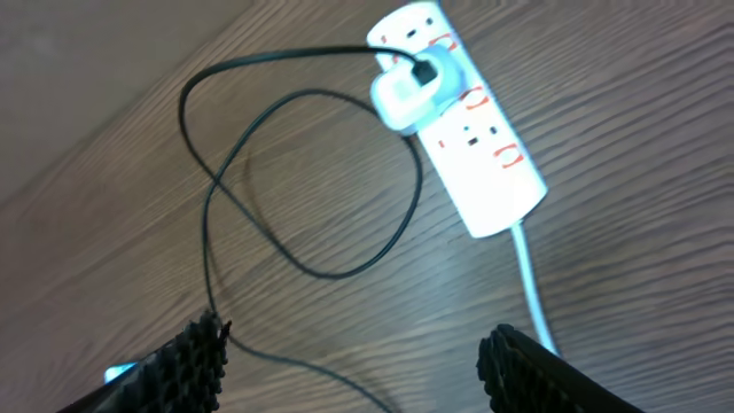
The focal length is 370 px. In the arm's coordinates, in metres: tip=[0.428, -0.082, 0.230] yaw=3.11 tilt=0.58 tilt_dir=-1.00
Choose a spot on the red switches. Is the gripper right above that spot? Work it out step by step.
Red switches: at (501, 155)
Going straight down, the gripper lands at: (461, 256)
Error right in the image: about 0.033 m
Error up in the image: about 0.082 m
Image right, in the arm's axes = (cos(yaw), sin(yaw)) = (cos(3.11), sin(3.11)) = (-1.000, 0.032)
Image up, in the arm's axes = (-sin(yaw), cos(yaw)) = (-0.032, -1.000)
Move = error right * image right + error up * image up = 0.033 * (-1.000, 0.032) + 0.082 * (-0.032, -1.000) = (-0.036, -0.081) m
Goal = tip + move = (0.428, -0.082) + (-0.036, -0.081) = (0.392, -0.163) m
Distance to move = sqrt((-0.036)^2 + (-0.081)^2) = 0.089 m
Lined up (within 0.02 m)? 0.089 >= 0.02, so no
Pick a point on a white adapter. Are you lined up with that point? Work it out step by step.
White adapter: at (404, 92)
Going straight down, the gripper lands at: (461, 256)
Error right in the image: about -0.037 m
Error up in the image: about 0.131 m
Image right, in the arm's axes = (cos(yaw), sin(yaw)) = (cos(3.11), sin(3.11)) = (-1.000, 0.032)
Image up, in the arm's axes = (-sin(yaw), cos(yaw)) = (-0.032, -1.000)
Move = error right * image right + error up * image up = -0.037 * (-1.000, 0.032) + 0.131 * (-0.032, -1.000) = (0.033, -0.132) m
Goal = tip + move = (0.428, -0.082) + (0.033, -0.132) = (0.461, -0.214) m
Distance to move = sqrt(0.033^2 + (-0.132)^2) = 0.136 m
Lined up (within 0.02 m)? 0.136 >= 0.02, so no
